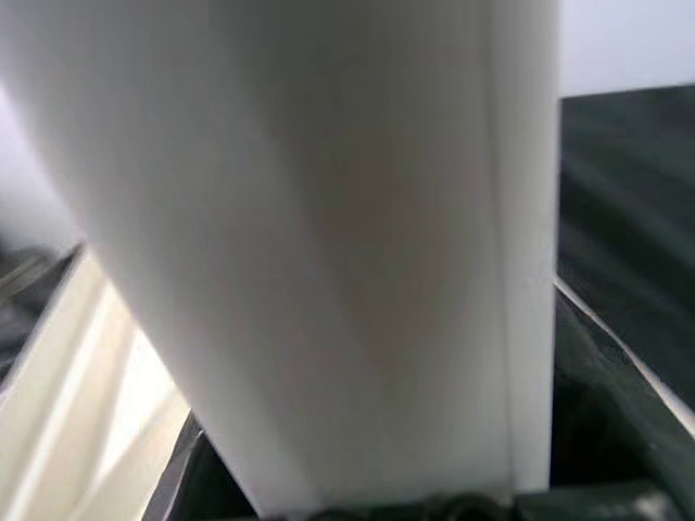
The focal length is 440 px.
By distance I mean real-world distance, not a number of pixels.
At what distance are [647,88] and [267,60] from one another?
0.49 meters

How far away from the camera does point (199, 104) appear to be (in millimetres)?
41

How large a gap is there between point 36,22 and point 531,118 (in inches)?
1.92

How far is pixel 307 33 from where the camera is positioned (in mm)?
39

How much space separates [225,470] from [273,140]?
0.05m

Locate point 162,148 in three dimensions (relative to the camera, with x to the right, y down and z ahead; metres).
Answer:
(-0.018, -0.011, 0.043)

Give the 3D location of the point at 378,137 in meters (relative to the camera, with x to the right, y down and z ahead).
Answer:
(0.003, -0.012, 0.043)

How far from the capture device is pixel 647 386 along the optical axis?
0.07 metres

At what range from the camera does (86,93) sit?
4.2cm

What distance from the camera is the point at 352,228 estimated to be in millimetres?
47

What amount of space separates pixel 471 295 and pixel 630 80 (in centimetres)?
46.8

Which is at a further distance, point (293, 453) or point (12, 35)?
point (293, 453)

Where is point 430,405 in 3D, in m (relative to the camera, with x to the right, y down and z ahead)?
(0.011, 0.020, 0.057)

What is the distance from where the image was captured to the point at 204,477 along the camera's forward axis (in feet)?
0.20

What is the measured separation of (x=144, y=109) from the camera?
0.04 meters

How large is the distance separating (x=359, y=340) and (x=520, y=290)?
0.02m

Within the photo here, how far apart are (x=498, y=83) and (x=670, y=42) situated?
1.517 feet

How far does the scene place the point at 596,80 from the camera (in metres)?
0.42

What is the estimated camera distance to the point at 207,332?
5.3cm
